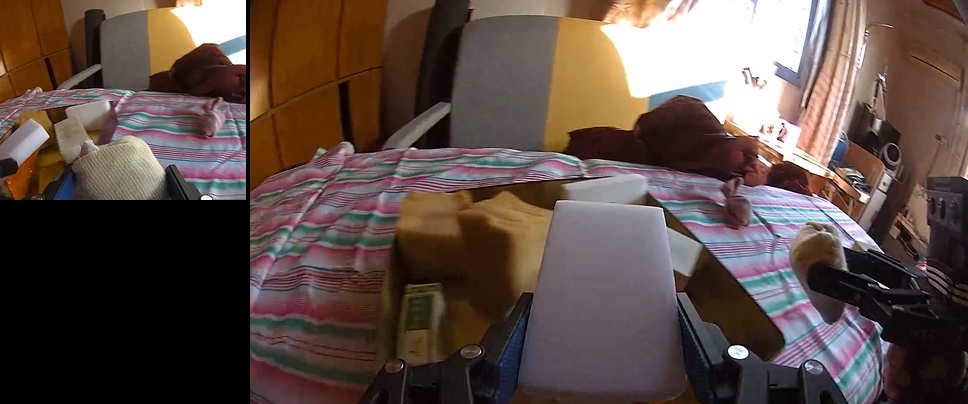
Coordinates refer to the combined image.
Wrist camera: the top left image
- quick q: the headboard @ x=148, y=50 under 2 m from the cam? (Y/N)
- Y
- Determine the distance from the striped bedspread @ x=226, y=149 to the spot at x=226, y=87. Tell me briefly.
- About 0.192 m, straight-line.
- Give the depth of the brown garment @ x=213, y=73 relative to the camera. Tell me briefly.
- 0.373 m from the camera.
